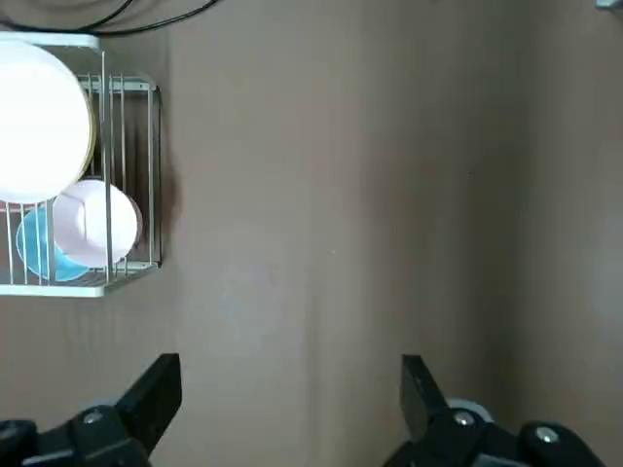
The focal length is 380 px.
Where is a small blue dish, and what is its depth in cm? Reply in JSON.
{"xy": [32, 231], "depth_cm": 55.8}
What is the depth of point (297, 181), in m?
0.624
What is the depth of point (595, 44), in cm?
60.6
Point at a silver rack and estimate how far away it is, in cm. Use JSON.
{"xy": [133, 277], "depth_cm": 56.2}
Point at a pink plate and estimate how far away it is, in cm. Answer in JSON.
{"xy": [94, 225], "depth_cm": 54.4}
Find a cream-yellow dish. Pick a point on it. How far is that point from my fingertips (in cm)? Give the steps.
Where the fingertips would meet: pixel (293, 361), depth ≈ 15.6 cm
Cream-yellow dish: pixel (40, 121), depth ≈ 45.4 cm
Forward = object depth - fingertip depth = 45.4 - 15.6 = 29.8 cm
Right of the fingertips ≈ -32.3 cm
Down from the fingertips ≈ -19.4 cm
Straight-line distance = √(forward² + right² + down²) = √(29.8² + (-32.3)² + (-19.4)²) = 48.0 cm
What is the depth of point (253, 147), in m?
0.620
